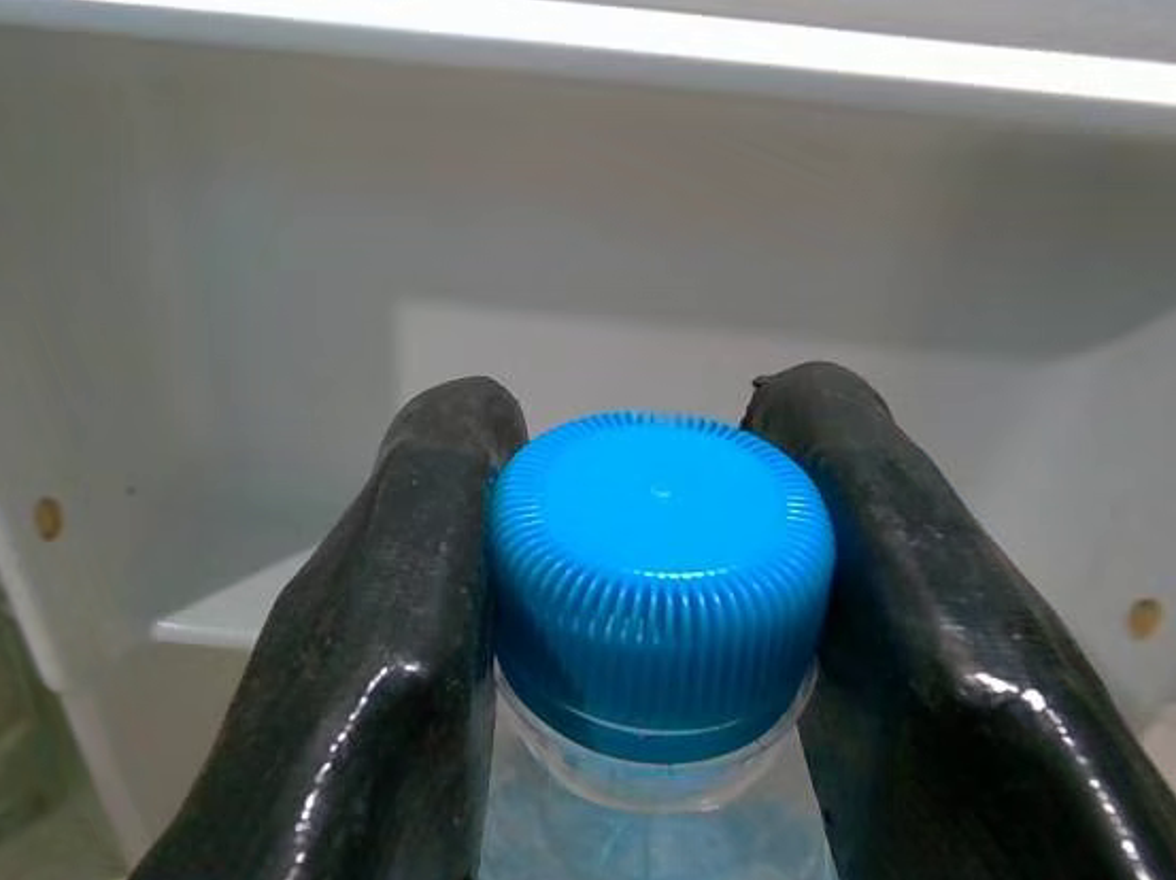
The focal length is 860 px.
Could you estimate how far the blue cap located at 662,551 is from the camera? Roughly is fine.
In this image, the depth of the blue cap located at 662,551 is roughly 7 centimeters.
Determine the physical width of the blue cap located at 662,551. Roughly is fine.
Edge to edge, the blue cap located at 662,551 spans 3 centimeters.
